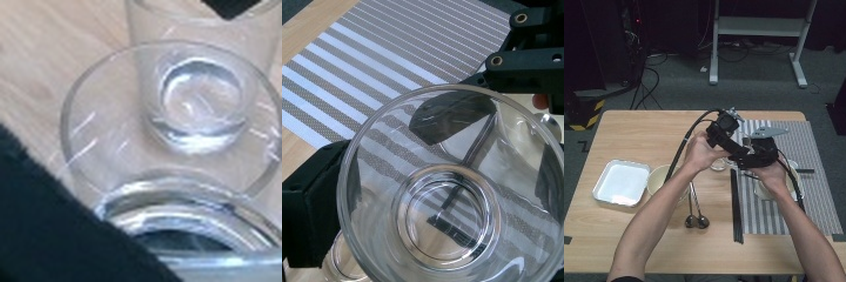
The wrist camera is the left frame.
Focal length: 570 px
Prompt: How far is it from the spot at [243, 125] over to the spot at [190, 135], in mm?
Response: 12

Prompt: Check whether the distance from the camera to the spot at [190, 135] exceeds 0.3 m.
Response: Nope

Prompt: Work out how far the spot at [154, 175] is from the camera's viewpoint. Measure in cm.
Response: 13.2

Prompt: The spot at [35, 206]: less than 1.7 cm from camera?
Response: Nope

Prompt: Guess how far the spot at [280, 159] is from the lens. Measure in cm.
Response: 12.0

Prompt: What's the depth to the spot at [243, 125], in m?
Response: 0.119

